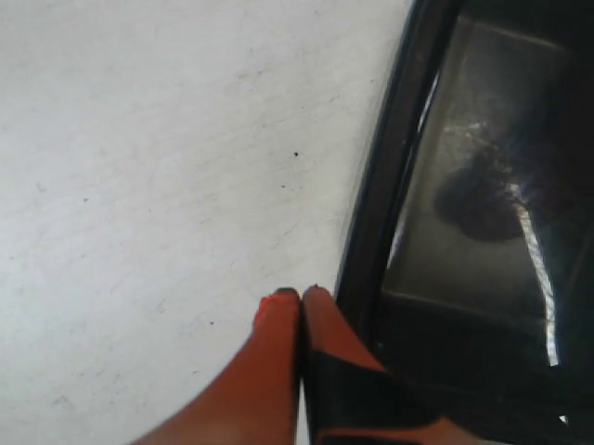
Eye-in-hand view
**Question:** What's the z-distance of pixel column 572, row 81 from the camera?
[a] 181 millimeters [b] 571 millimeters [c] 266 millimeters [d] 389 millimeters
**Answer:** a

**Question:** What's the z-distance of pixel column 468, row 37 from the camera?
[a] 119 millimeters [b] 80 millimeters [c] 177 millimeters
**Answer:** c

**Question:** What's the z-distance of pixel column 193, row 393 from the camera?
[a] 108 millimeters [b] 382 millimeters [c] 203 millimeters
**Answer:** c

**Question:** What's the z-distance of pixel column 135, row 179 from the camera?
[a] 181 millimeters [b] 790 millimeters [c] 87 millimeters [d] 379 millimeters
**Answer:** a

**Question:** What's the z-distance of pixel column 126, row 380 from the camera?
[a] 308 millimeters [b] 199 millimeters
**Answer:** b

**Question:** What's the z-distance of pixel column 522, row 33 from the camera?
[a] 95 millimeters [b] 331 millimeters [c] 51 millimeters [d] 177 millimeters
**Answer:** d

